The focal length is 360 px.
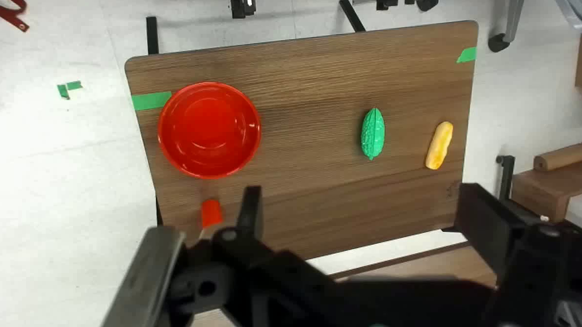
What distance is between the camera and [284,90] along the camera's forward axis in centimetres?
62.3

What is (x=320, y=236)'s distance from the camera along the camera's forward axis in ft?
2.510

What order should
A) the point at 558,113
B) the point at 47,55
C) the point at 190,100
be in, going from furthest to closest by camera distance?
1. the point at 558,113
2. the point at 47,55
3. the point at 190,100

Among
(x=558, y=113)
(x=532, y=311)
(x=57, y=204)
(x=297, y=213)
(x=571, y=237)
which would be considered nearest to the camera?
(x=532, y=311)

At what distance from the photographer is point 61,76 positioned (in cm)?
113.4

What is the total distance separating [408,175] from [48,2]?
1.114 meters

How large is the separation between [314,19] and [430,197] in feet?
2.486

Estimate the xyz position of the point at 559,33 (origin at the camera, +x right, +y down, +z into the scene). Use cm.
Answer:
(111.7, -54.1, 147.3)

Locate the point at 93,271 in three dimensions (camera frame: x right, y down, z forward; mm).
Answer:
(-758, 418, 1406)

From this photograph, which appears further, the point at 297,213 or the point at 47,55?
the point at 47,55

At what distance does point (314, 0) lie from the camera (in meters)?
1.211

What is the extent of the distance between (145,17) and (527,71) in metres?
1.507

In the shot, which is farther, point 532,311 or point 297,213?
point 297,213

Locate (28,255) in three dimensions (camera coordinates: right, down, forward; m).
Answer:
(-0.947, 0.334, 1.324)

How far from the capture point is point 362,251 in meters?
1.685

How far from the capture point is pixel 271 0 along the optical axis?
118.6 cm

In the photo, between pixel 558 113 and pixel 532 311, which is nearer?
pixel 532 311

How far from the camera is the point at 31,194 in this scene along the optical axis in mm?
1245

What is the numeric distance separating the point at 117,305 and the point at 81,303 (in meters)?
1.648

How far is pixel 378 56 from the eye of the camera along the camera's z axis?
2.098 ft

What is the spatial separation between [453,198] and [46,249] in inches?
54.35

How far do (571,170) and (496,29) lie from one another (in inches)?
32.54

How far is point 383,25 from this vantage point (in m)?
1.296
